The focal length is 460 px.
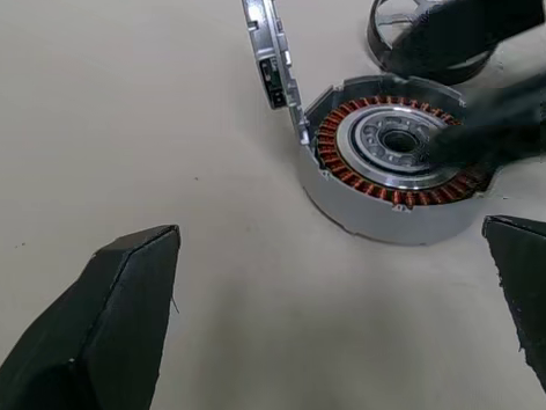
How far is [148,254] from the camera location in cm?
8.6

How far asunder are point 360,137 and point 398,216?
0.043 metres

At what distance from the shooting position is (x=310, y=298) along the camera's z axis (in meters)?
0.172

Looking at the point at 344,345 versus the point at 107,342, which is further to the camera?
the point at 344,345

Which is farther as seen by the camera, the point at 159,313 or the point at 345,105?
the point at 345,105

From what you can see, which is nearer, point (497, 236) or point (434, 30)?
point (497, 236)

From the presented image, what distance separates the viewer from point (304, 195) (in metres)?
0.209

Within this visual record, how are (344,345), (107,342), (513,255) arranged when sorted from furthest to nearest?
(344,345)
(513,255)
(107,342)

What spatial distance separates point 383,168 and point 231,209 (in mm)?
66

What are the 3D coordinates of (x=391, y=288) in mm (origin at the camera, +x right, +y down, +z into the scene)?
(46, 32, 178)

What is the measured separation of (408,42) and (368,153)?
0.063 metres

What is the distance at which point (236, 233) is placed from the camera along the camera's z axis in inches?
7.50

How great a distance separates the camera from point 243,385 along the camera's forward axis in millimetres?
150

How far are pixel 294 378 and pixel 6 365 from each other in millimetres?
106

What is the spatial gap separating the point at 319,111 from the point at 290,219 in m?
0.052

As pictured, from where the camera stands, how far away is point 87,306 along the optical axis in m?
0.069

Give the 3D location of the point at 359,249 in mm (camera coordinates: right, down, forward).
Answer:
(36, 18, 190)

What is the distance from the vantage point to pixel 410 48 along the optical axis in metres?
0.211

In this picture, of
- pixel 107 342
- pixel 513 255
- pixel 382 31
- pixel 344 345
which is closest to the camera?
pixel 107 342

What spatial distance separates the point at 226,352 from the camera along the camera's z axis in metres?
0.157

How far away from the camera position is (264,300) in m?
0.170

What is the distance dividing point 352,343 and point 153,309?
94mm

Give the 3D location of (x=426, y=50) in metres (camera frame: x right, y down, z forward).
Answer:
(0.072, -0.072, 0.209)
